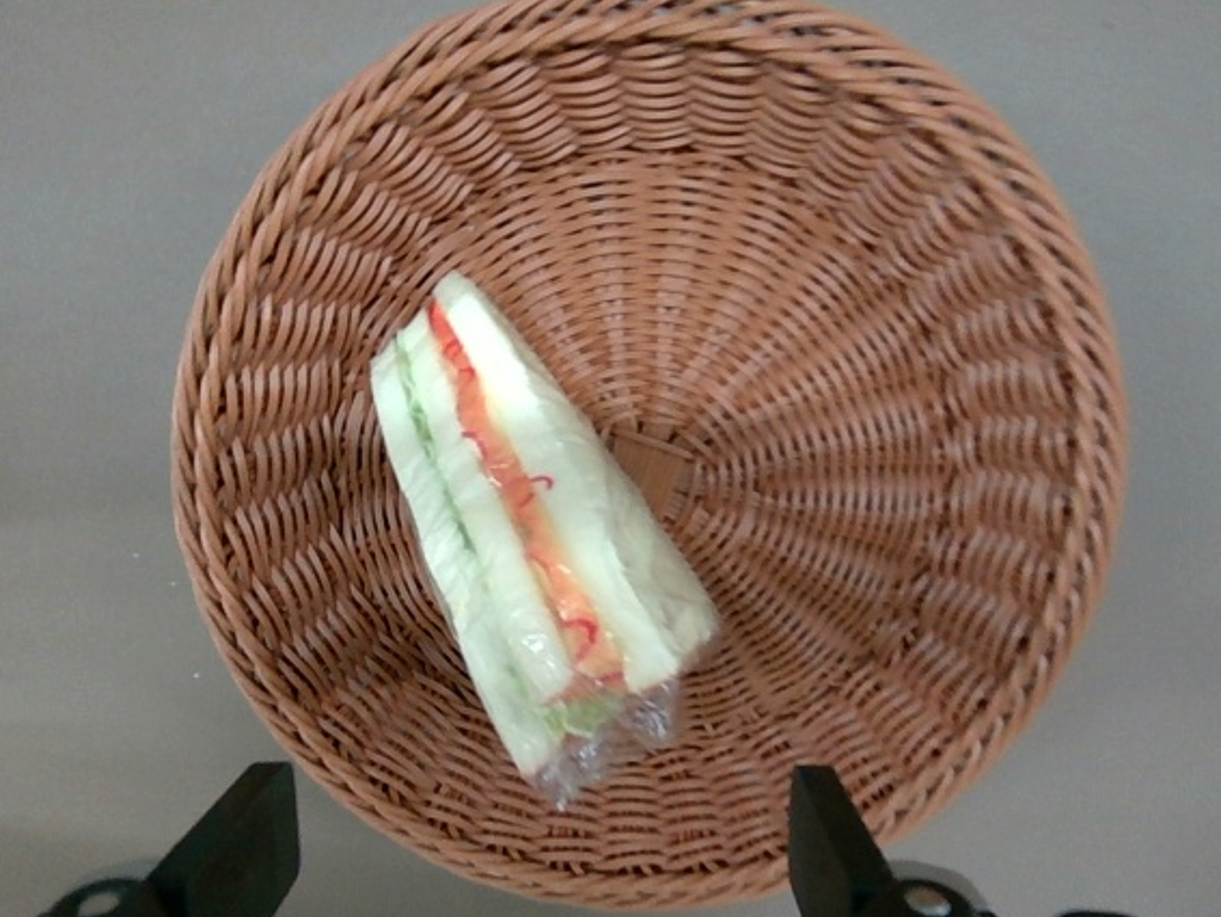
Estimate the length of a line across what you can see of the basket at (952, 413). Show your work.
Physical size ≈ 28.6 cm
Edge pixels: (173, 444), (1125, 444)
Size in pixels = 1125 − 173 = 952 px
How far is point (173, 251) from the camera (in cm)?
29.2
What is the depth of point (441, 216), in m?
0.275
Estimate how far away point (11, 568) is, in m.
0.320
